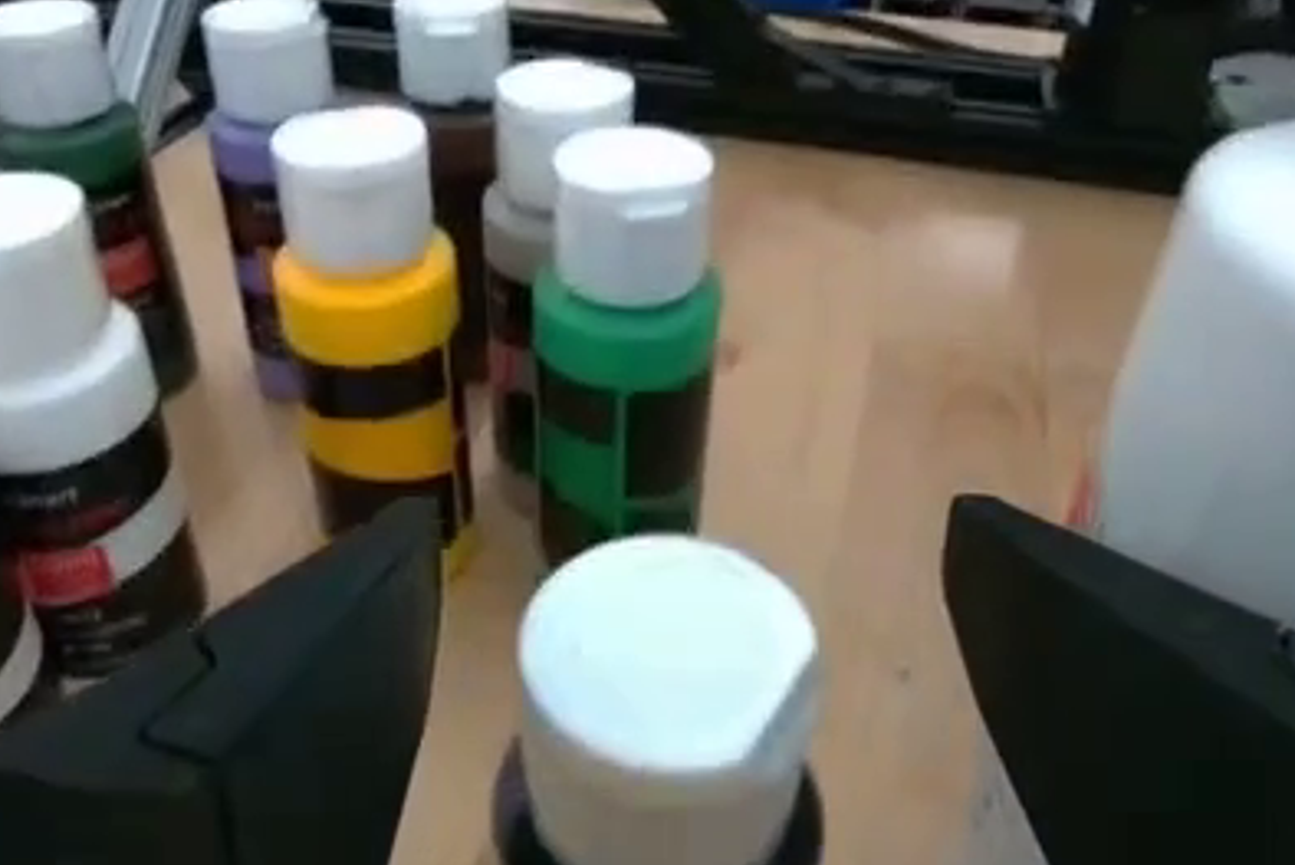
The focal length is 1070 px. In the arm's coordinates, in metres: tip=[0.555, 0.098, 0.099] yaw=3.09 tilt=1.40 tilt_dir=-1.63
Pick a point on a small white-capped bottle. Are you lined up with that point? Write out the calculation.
Small white-capped bottle: pixel (662, 715)
Spot straight below the gripper: below the image
Gap right in the image: about -0.004 m
Gap up in the image: about -0.019 m, ignoring height (the point only appears above the landing spot because of the viewpoint)
Image right, in the arm's axes = (cos(yaw), sin(yaw)) = (cos(3.09), sin(3.09)) = (-0.999, 0.052)
Image up, in the arm's axes = (-sin(yaw), cos(yaw)) = (-0.052, -0.999)
Move = gap right * image right + gap up * image up = -0.004 * (-0.999, 0.052) + (-0.019) * (-0.052, -0.999) = (0.005, 0.019) m
Goal = tip + move = (0.555, 0.098) + (0.005, 0.019) = (0.560, 0.117) m
Distance to move = sqrt(0.005^2 + 0.019^2) = 0.01965 m
Lined up (within 0.02 m)? 0.01965 < 0.02, so yes
